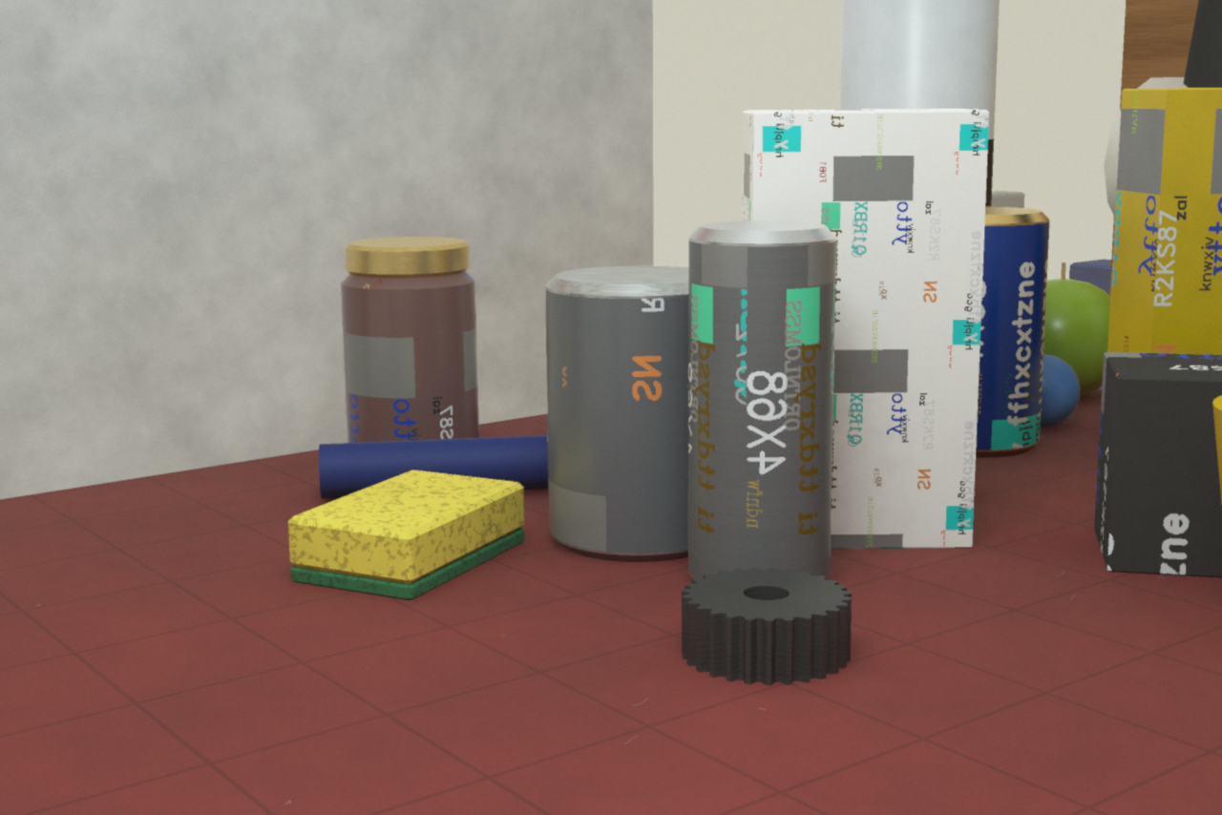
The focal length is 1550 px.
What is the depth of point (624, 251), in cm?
128.9
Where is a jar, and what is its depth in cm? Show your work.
Position in the image: (410, 340)
Edge pixels: (343, 341), (476, 335)
Size in pixels = √((476 − 343)² + (341 − 335)²) = 133 px
Actual size ≈ 6.6 cm
Depth = focal length × actual size ÷ size in pixels = 1550 × 6.6 ÷ 133 = 76.9 cm
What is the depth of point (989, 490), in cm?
71.7
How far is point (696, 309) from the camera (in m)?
0.553
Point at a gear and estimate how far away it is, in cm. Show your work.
Position in the image: (766, 626)
Edge pixels: (682, 626), (851, 626)
Size in pixels = 851 − 682 = 169 px
Actual size ≈ 5.4 cm
Depth = focal length × actual size ÷ size in pixels = 1550 × 5.4 ÷ 169 = 49.5 cm
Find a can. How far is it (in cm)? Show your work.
Position in the image: (761, 396)
Edge pixels: (689, 399), (833, 400)
Size in pixels = √((833 − 689)² + (400 − 399)²) = 144 px
Actual size ≈ 5.2 cm
Depth = focal length × actual size ÷ size in pixels = 1550 × 5.2 ÷ 144 = 56.0 cm
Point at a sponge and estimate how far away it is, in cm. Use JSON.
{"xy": [406, 533], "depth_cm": 56.2}
